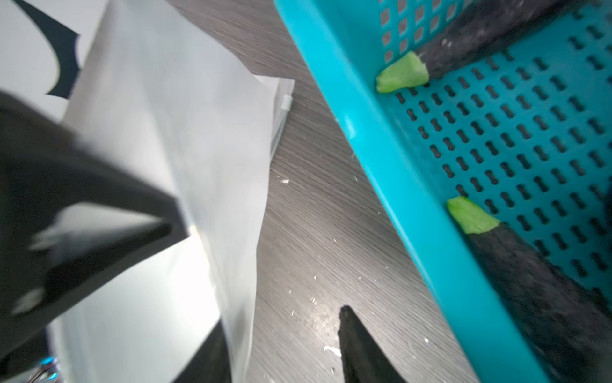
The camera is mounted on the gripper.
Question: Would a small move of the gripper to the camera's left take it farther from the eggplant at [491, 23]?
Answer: Yes.

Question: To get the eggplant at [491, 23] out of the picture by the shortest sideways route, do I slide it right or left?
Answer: Right.

